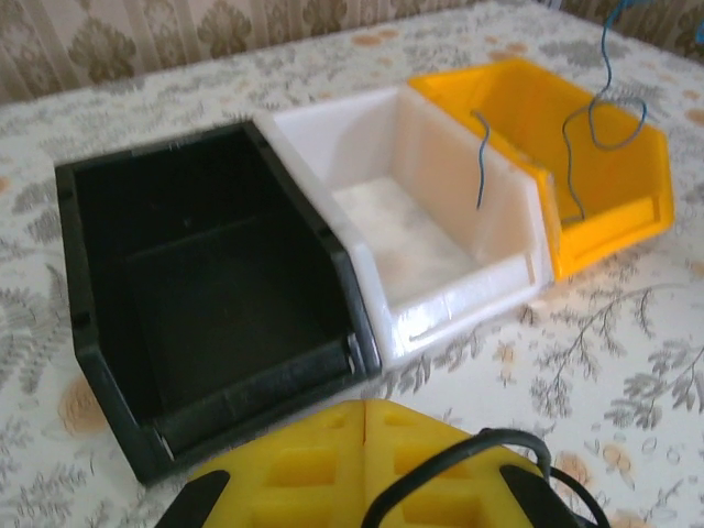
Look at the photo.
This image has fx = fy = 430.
Q1. What is the distance between the camera and pixel (157,31)? Write numbers in words.
A1. Nineteen inches.

Q2. What is the distance between the camera and pixel (242,265)? Write numbers in words.
A2. Twelve inches.

Q3. What is the distance between the camera and pixel (642,129)? Write numbers in words.
A3. Twelve inches.

Q4. What is the distance between the camera and pixel (175,331)? Write numbers in words.
A4. Ten inches.

Q5. What is the distance between the camera and pixel (551,56)? Write numbers in words.
A5. Twenty-two inches.

